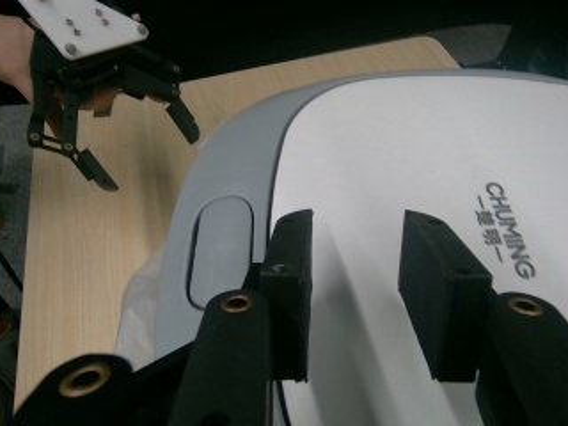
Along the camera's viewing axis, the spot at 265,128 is 15.8 centimeters out.
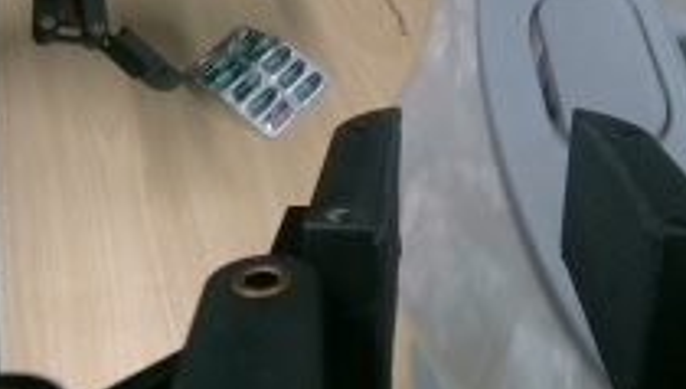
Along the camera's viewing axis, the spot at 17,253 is 40.2 centimeters out.
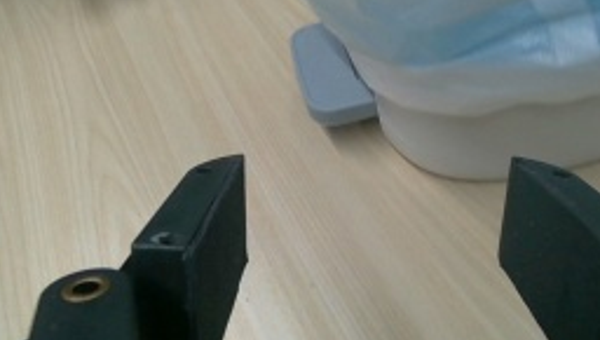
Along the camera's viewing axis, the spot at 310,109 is 24.4 centimeters out.
